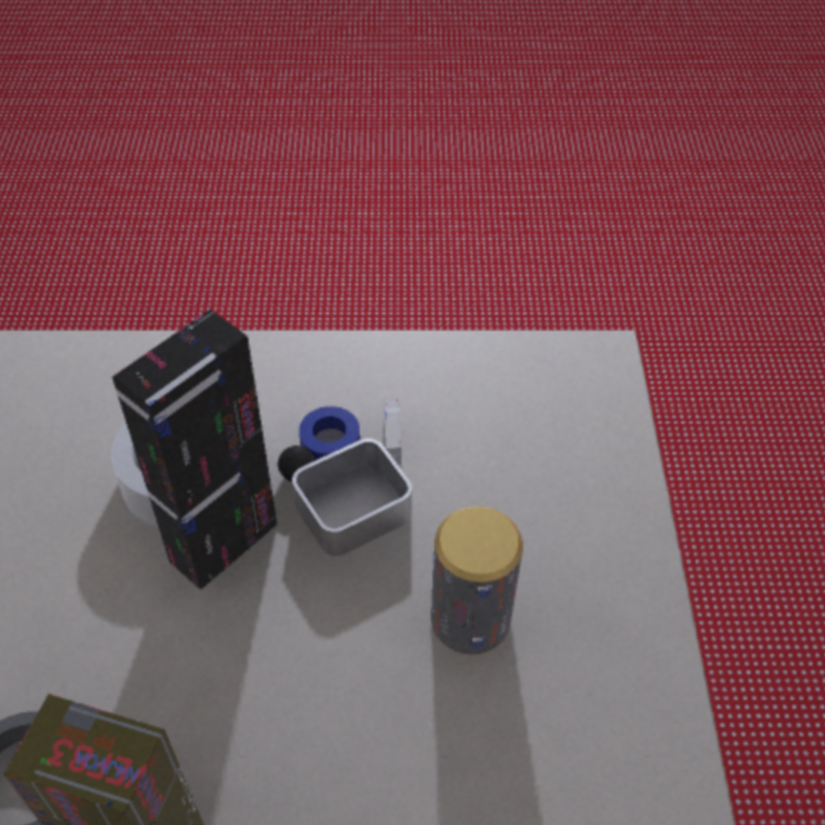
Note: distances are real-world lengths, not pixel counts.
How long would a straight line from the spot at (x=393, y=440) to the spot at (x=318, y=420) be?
0.077 m
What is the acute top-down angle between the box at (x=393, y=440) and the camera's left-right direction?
87°
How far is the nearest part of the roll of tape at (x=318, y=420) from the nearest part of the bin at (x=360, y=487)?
0.012 m
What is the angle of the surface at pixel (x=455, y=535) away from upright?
90°
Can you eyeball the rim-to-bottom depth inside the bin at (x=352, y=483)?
0.036 m
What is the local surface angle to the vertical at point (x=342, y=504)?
90°
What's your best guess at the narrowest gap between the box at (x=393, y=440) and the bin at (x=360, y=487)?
0.006 m
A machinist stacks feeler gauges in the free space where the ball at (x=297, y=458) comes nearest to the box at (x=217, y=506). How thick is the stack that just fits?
0.034 m
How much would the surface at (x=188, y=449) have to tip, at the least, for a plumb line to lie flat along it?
0°
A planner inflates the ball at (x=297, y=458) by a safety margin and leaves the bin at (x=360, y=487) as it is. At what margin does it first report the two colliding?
0.005 m
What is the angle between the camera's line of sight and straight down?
40°
